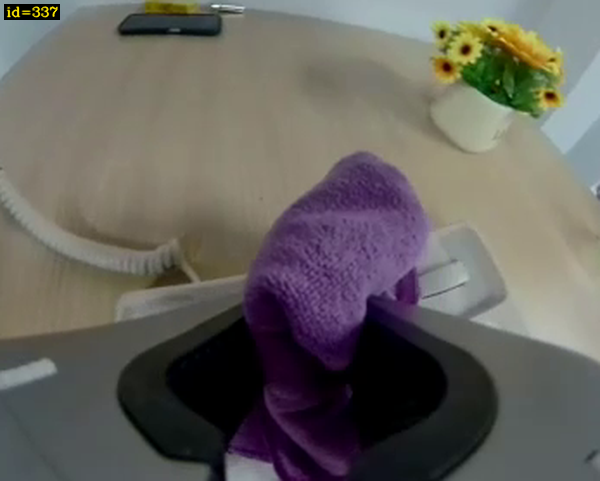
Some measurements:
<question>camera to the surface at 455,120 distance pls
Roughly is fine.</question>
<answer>Maybe 28 cm.</answer>
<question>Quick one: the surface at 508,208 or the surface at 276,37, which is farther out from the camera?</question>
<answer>The surface at 276,37 lies farther out.</answer>
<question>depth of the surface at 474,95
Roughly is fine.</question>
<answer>About 25 cm from the camera.</answer>
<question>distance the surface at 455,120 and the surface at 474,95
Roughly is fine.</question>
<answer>About 4 cm.</answer>
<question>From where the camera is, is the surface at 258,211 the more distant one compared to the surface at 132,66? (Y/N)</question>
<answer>N.</answer>
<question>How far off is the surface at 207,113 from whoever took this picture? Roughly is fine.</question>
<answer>24 cm from the camera.</answer>
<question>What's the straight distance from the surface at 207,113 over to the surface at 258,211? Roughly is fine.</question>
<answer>My estimate is 13 cm.</answer>
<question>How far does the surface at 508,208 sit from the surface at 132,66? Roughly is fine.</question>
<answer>Estimated: 51 cm.</answer>
